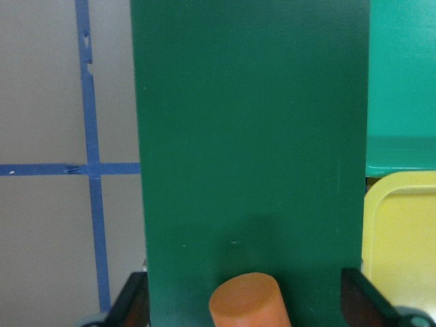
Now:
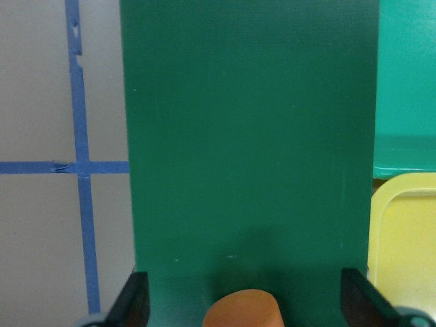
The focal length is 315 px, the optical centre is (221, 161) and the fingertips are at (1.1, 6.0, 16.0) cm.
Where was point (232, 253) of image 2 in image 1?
[235, 239]
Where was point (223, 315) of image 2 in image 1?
[227, 296]
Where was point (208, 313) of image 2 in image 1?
[213, 293]
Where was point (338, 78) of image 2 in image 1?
[332, 78]
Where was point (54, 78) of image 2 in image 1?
[66, 85]
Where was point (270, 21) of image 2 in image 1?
[269, 24]
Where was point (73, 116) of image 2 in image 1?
[84, 121]
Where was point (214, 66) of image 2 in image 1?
[218, 67]
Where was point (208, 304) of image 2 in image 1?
[213, 287]
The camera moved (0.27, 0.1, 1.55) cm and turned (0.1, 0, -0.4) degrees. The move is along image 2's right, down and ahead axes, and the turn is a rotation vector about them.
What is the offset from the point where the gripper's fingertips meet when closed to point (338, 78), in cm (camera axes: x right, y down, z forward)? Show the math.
Match in image 1: (332, 78)
Lens distortion: small
Corrected for the turn = (332, 78) rotated by (-0.1, 0, 0.4) degrees = (333, 79)
Parallax in x = 333 - 338 = -5 px, too small to triangulate
Depth ~ 18.9 cm
Right of the camera = (x - centre x) * depth / focal length = (338 - 221) * 18.9 / 315 = 7.0 cm
Down from the camera = (y - centre y) * depth / focal length = (78 - 161) * 18.9 / 315 = -5.0 cm
Offset = (right, down, depth) - fingertips = (7.0, -5.0, 18.9) - (1.1, 6.0, 16.0) = (5.9, -11.0, 2.9) cm
Between the fingers? no
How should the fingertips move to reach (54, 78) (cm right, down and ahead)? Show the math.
Match in image 1: (66, 85)
Lens distortion: small
Corrected for the turn = (66, 85) rotated by (-0.1, 0, 0.4) degrees = (67, 85)
Parallax in x = 67 - 54 = 13 px
Pixels from centre = 67 - 221 = -154 px
Depth = (focal length * move right - pixels from centre * move ahead) / parallax = (315 * 0.27 - (-154) * 1.55) / 13 = (85.05 - (-238.7)) / 13 = 323.75 / 13 = 24.9 cm
Right of the camera = (x - centre x) * depth / focal length = (54 - 221) * 24.9 / 315 = -13.2 cm
Down from the camera = (y - centre y) * depth / focal length = (78 - 161) * 24.9 / 315 = -6.6 cm
Offset = (right, down, depth) - fingertips = (-13.2, -6.6, 24.9) - (1.1, 6.0, 16.0) = (-14.3, -12.6, 8.9) cm
Between the fingers? no
